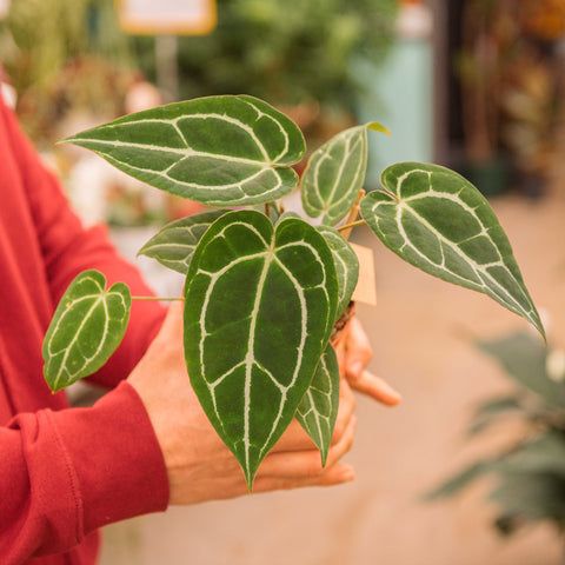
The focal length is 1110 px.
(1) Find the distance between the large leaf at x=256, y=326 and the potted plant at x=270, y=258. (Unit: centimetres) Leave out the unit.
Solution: 4.7
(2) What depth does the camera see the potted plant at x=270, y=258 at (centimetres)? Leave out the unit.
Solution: 74.6
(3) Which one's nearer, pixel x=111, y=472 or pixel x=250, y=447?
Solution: pixel x=250, y=447
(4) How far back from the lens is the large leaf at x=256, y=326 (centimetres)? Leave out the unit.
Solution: 73.8
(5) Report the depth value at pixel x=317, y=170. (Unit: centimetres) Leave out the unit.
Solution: 89.6
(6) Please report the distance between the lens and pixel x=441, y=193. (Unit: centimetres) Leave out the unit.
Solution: 78.4
